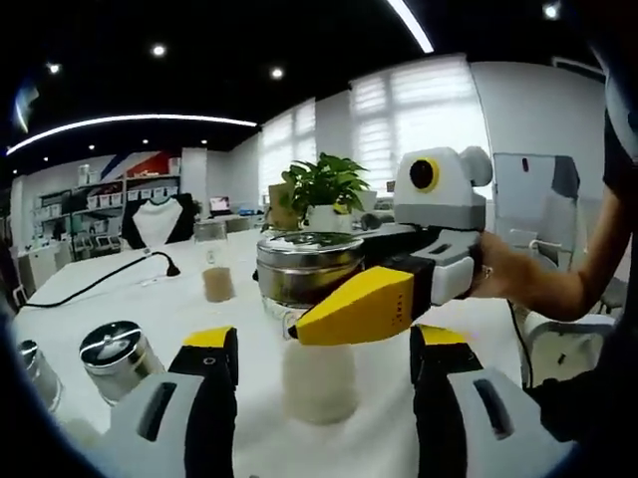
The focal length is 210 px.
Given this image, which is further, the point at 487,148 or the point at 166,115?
the point at 166,115

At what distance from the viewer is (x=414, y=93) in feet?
6.245

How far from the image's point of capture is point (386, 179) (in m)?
2.396

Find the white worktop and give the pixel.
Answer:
[150,304]

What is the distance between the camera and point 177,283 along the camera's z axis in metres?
0.345

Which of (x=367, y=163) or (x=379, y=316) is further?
(x=367, y=163)

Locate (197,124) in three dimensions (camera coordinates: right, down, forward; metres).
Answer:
(-2.920, -2.565, 3.637)

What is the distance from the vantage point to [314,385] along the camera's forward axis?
5.43 inches

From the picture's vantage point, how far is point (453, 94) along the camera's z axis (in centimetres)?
160.5

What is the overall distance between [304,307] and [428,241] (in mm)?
111

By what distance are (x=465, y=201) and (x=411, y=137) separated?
2.430 meters

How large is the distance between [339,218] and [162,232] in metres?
0.907

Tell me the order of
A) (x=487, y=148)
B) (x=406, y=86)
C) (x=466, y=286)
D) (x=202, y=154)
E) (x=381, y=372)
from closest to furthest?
(x=466, y=286)
(x=381, y=372)
(x=487, y=148)
(x=406, y=86)
(x=202, y=154)

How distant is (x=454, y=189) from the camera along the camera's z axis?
124 millimetres

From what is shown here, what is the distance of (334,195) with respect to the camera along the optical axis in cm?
86.7

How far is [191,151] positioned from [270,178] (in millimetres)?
2421

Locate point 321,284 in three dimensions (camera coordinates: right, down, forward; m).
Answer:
(-0.002, 0.019, 0.081)

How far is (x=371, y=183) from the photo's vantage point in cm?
252.8
